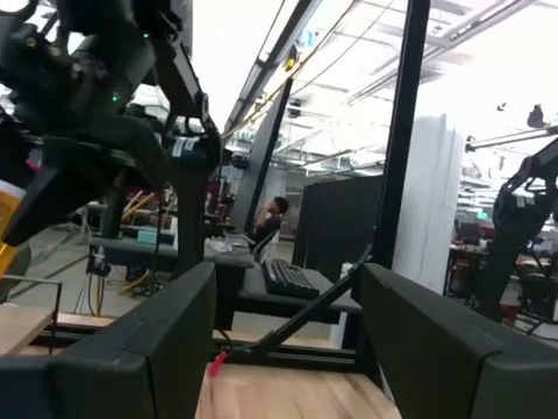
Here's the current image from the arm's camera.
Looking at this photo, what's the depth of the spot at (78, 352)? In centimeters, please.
5.6 centimeters
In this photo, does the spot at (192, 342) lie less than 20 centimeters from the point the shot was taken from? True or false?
true
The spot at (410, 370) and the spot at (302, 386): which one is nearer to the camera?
the spot at (410, 370)
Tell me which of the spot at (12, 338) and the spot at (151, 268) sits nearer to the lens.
the spot at (12, 338)
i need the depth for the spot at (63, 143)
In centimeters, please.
23.9 centimeters
